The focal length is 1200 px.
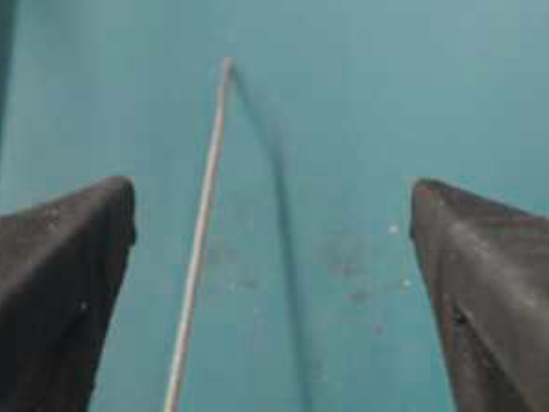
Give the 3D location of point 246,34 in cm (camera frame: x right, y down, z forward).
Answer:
(-0.7, -4.4, 30.6)

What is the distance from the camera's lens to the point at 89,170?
0.953ft

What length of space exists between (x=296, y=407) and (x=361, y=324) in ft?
0.080

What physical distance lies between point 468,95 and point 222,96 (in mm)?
61

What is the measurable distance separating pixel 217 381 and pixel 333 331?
29mm

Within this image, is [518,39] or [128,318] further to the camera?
[518,39]

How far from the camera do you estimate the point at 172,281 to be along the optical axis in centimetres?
28.0

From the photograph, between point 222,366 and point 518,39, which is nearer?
point 222,366

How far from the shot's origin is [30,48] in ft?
0.996

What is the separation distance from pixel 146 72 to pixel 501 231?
195 millimetres

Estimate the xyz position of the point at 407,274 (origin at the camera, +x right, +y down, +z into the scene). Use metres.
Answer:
(0.031, 0.016, 0.280)

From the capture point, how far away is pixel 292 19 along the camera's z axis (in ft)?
1.008

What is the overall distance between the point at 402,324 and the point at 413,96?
59mm

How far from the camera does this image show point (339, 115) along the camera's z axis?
0.297 m

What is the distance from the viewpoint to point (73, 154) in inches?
11.50

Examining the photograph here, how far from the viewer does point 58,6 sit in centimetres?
30.9

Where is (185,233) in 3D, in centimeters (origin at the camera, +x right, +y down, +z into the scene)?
(-2.1, 0.7, 28.5)

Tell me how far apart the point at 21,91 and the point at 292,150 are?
0.070 metres

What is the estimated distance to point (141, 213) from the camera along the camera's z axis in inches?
11.27

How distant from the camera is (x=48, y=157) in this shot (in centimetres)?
29.2
